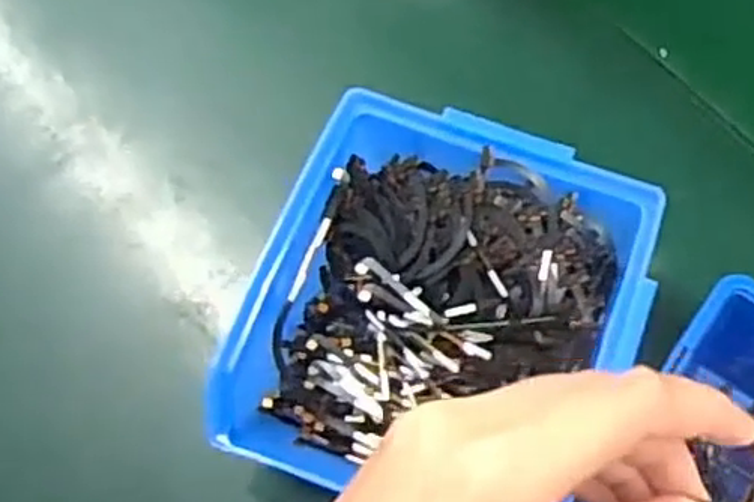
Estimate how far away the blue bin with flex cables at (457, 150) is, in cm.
33.8
